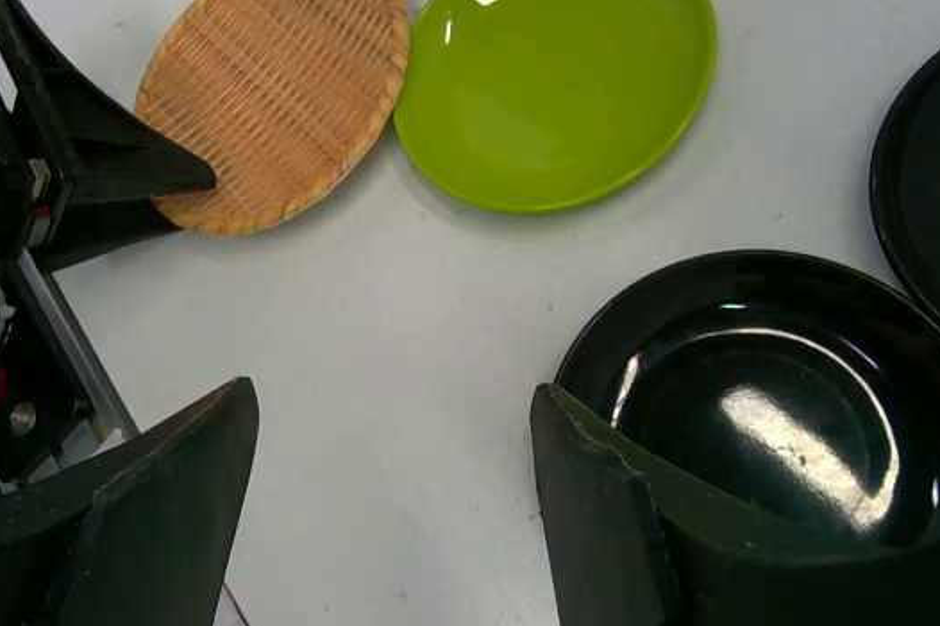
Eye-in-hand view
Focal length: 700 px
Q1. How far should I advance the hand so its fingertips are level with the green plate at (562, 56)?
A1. Something like 228 mm.

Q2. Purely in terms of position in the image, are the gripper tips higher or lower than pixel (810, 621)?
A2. In the image, the gripper tips appear higher than pixel (810, 621).

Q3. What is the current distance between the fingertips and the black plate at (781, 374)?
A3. 182 mm.

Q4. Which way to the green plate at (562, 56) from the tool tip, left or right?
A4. Pretty sure it's right.

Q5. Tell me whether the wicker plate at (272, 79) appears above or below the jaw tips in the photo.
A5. In the photo, the wicker plate at (272, 79) is above the jaw tips.

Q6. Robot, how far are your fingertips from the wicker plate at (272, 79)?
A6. I'd put it at 298 mm.

